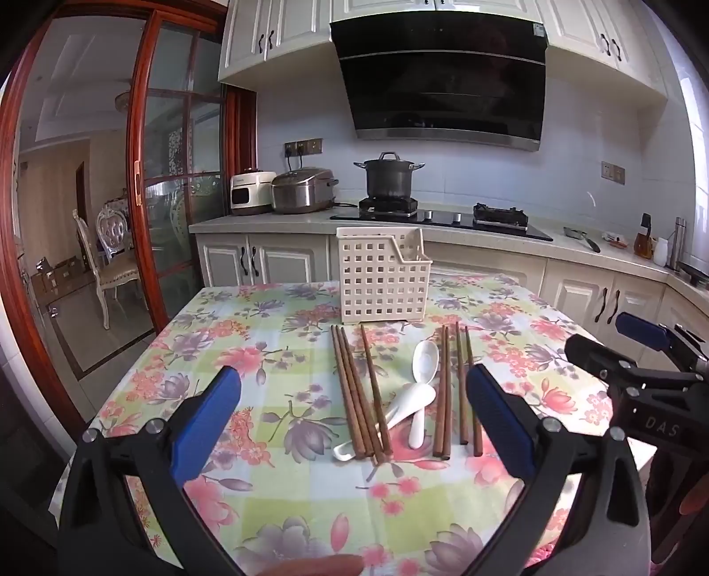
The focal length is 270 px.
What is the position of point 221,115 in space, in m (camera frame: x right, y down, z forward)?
(-0.836, -1.119, 1.326)

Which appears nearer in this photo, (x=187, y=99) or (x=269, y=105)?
(x=187, y=99)

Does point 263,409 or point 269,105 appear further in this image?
point 269,105

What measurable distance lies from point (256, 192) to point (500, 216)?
111.9cm

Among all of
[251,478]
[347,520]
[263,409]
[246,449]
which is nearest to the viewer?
[347,520]

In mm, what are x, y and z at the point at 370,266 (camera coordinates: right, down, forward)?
(26, -37, 410)

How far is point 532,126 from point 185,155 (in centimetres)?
176.8

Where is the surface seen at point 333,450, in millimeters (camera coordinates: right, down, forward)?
(-17, 141, 213)

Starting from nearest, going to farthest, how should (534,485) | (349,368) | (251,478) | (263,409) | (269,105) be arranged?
(534,485) → (251,478) → (263,409) → (349,368) → (269,105)

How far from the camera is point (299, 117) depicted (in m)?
1.359

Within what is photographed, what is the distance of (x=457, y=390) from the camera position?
0.975 ft

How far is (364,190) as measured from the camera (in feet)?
4.592

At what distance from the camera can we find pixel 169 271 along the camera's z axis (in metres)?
1.259

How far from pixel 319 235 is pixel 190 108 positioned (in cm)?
118.3

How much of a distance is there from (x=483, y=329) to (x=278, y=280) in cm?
86.7

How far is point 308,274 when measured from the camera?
103.5 centimetres

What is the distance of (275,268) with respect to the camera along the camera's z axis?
1.083 meters

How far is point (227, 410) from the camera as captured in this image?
0.314ft

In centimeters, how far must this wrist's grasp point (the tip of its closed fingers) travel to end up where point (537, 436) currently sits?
9.0

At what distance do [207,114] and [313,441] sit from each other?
70.14 inches

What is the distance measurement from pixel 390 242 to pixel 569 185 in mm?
1276

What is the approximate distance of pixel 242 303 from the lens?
0.529 metres

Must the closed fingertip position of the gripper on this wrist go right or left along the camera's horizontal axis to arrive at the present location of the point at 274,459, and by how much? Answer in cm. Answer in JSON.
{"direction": "left", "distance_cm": 7.3}

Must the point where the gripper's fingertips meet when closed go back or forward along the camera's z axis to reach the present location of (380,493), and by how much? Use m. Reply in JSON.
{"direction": "forward", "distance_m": 0.052}

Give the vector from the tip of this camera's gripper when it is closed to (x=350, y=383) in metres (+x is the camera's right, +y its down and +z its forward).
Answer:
(-0.003, 0.071, 0.176)

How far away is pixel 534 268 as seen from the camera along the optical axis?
2.362 feet

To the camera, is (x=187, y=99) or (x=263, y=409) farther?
(x=187, y=99)
